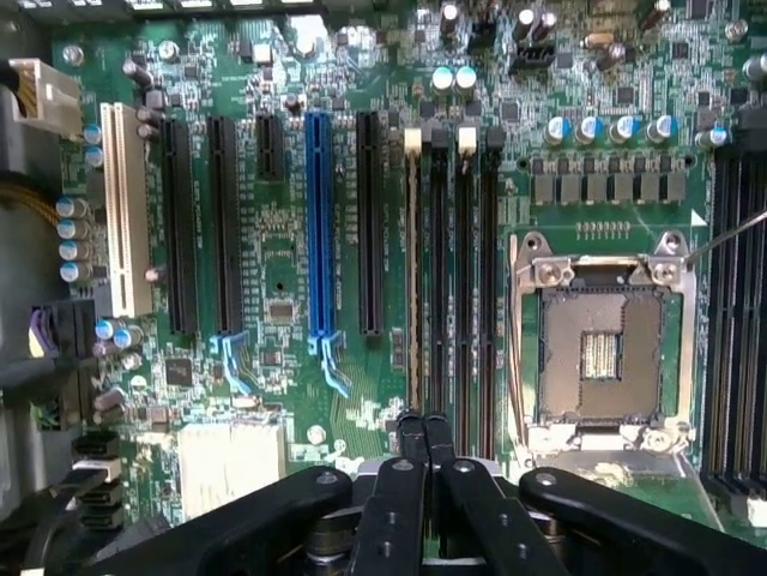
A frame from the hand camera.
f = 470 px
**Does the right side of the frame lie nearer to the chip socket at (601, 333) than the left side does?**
Yes.

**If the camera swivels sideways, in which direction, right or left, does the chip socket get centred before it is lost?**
Right.

